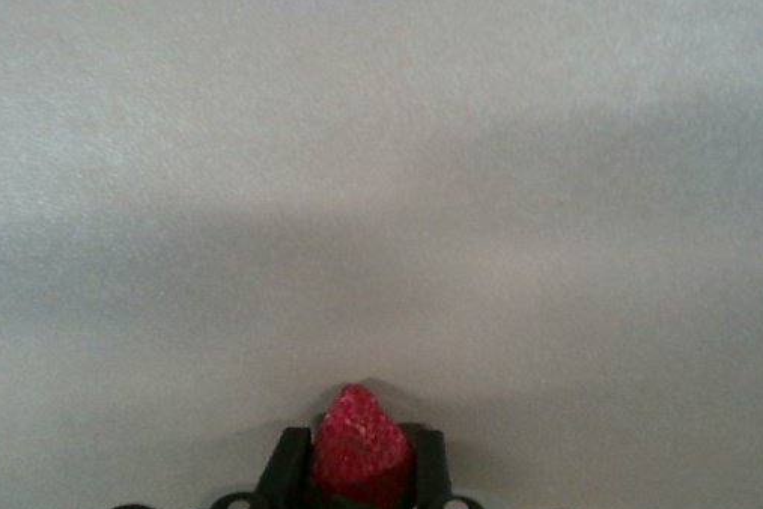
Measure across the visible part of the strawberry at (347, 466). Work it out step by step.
True size ≈ 2.6 cm
Opposite edges: (310, 466), (413, 466)
Size in the image = 413 - 310 = 103 px
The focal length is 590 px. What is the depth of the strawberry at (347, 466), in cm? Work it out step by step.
Depth = focal length × true size / size in the image = 590 × 2.6 / 103 = 14.9 cm
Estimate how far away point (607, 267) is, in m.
0.150
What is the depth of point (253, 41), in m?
0.144
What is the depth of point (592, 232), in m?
0.149
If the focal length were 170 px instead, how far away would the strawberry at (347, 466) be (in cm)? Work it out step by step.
Depth = focal length × true size / size in the image = 170 × 2.6 / 103 = 4.3 cm
